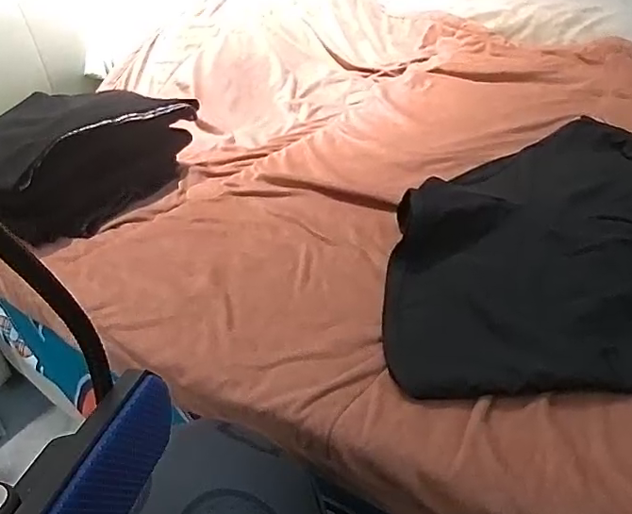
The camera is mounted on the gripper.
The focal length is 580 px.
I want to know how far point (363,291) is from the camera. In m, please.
0.453m
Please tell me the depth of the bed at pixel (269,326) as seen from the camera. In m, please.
0.438m
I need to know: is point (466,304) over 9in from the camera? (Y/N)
Y
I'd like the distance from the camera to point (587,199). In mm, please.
492mm
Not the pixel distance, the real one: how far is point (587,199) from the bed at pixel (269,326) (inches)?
11.7in
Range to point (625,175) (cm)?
51.5cm
